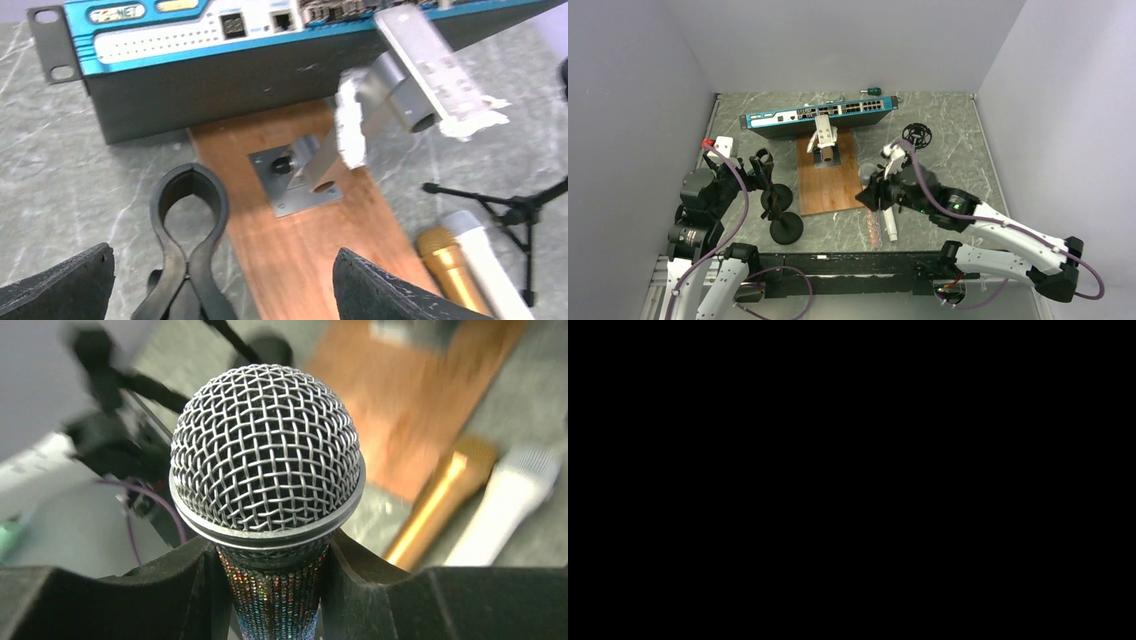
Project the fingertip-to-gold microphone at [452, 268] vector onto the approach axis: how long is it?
approx. 0.145 meters
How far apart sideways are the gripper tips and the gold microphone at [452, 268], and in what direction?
0.261 meters right
